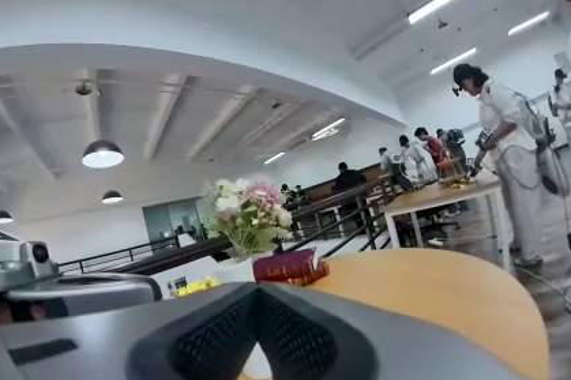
**the flowers how wide**
~13.6 centimetres

